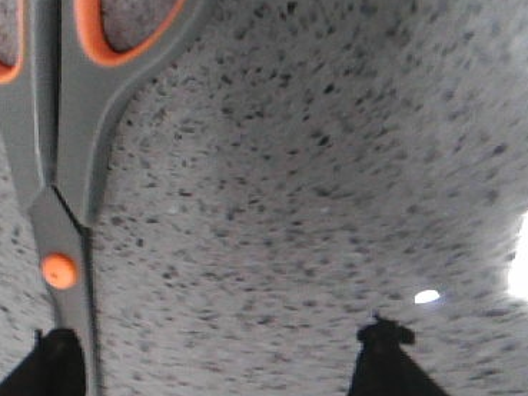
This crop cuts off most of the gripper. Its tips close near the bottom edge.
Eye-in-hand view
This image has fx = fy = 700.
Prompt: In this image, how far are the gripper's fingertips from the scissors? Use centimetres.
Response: about 10.3 cm

